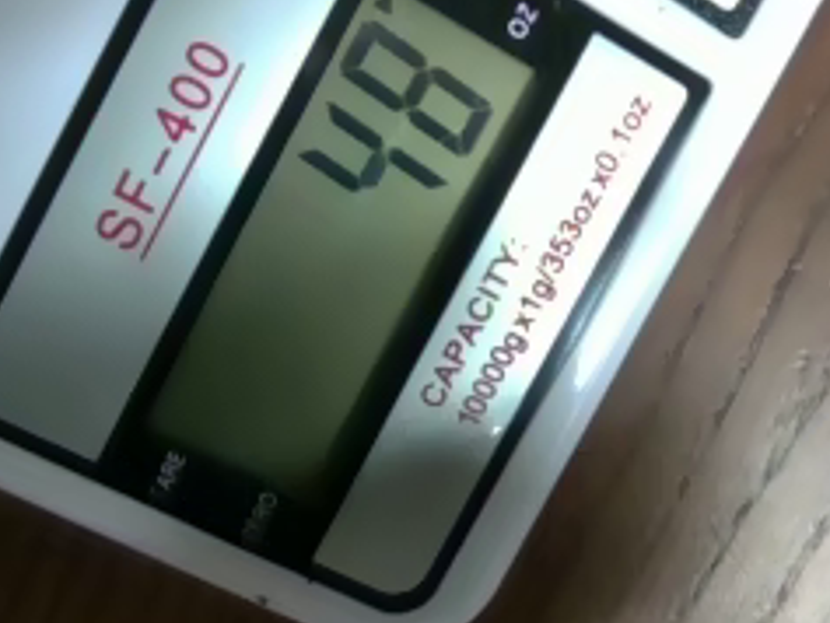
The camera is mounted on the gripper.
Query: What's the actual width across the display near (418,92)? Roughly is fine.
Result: 0.02 metres
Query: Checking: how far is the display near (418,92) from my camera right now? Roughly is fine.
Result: 0.12 metres
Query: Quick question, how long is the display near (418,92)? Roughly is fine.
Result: 0.05 metres
